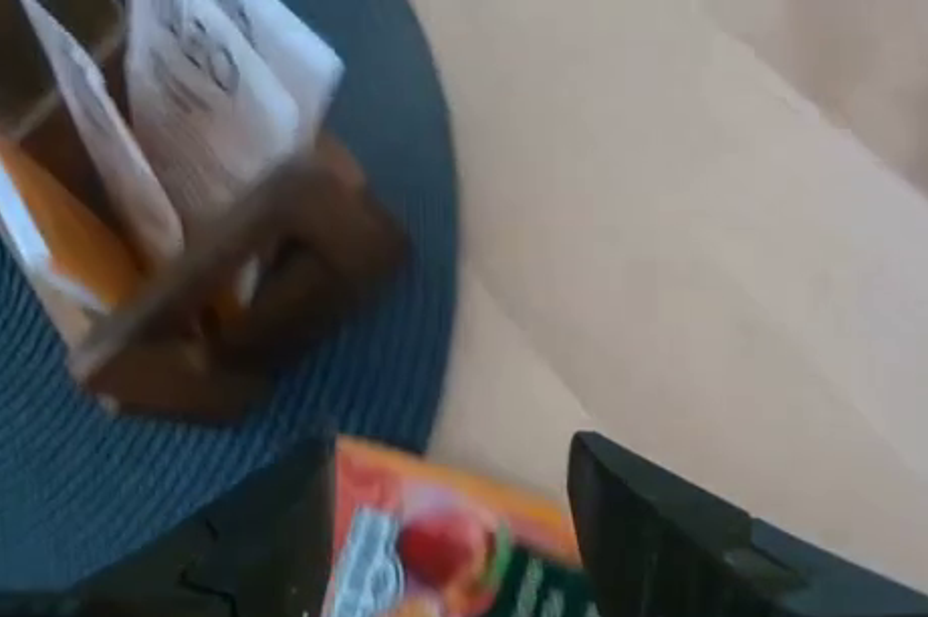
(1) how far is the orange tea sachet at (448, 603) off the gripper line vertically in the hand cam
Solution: down 5.7 centimetres
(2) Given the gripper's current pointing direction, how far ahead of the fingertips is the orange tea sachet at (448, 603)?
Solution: about 3.4 centimetres
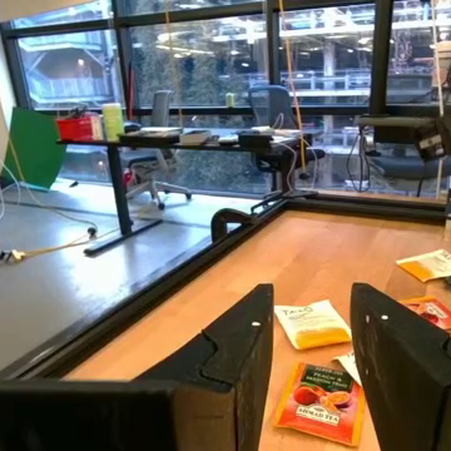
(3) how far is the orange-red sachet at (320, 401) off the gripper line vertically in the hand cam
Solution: down 18.5 centimetres
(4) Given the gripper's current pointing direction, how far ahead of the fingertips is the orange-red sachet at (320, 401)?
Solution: about 16.2 centimetres
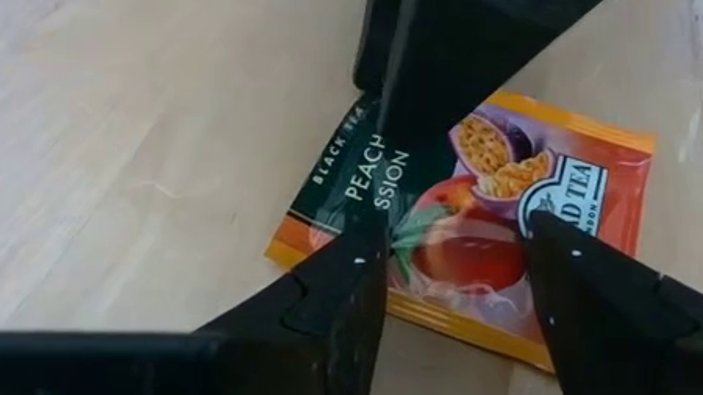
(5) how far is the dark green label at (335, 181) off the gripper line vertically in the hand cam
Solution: up 1.0 centimetres
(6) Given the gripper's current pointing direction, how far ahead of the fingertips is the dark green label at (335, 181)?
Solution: about 0.6 centimetres
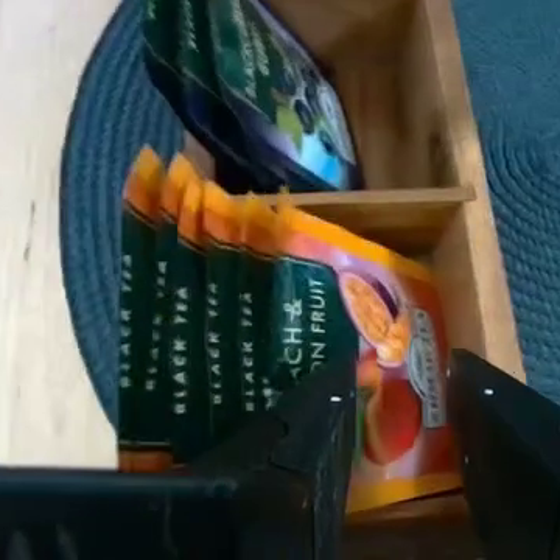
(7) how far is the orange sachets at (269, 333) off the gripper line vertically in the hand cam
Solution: up 1.1 centimetres
